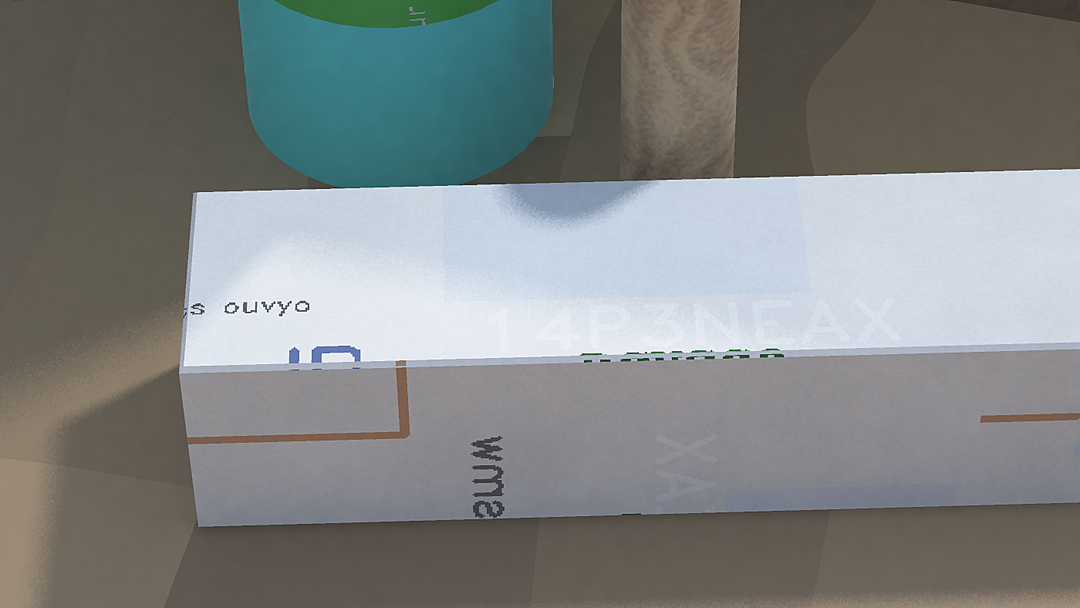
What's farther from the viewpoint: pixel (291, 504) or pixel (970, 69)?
Looks like pixel (970, 69).
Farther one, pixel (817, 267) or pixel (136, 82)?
Pixel (136, 82) is further away.
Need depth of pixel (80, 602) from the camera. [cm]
Approximately 52.3 cm.
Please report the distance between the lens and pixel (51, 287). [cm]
57.8 cm.
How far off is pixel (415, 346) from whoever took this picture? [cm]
Roughly 51.1 cm.
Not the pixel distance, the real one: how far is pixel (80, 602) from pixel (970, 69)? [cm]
It comes to 21.2 cm.
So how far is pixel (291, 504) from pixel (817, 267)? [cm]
Straight line: 9.7 cm.
